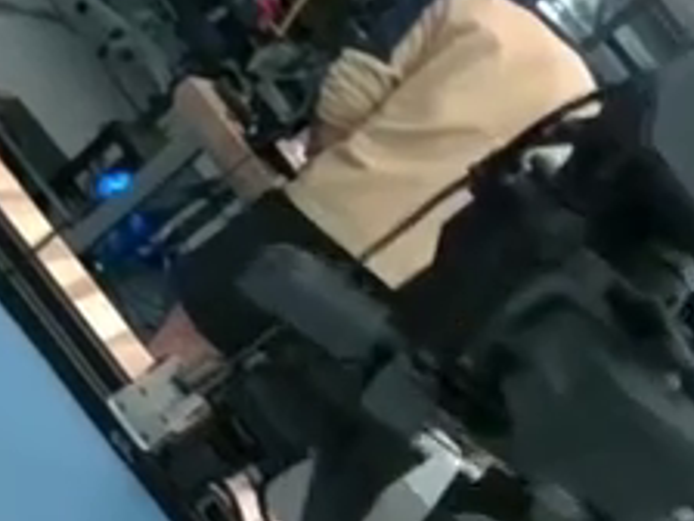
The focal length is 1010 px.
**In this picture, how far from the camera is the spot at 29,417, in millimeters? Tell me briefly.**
The z-distance from the camera to the spot at 29,417 is 689 mm.

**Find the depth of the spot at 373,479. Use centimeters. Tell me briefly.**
In camera coordinates, the spot at 373,479 has a depth of 32.8 cm.

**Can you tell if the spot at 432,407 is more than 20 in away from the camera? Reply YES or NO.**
NO

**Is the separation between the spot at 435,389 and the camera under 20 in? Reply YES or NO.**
YES

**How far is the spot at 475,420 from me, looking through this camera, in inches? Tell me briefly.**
The distance between the lens and the spot at 475,420 is 12.6 in.

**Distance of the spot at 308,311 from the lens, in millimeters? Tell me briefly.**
Seen from the camera, the spot at 308,311 lies at a depth of 306 mm.

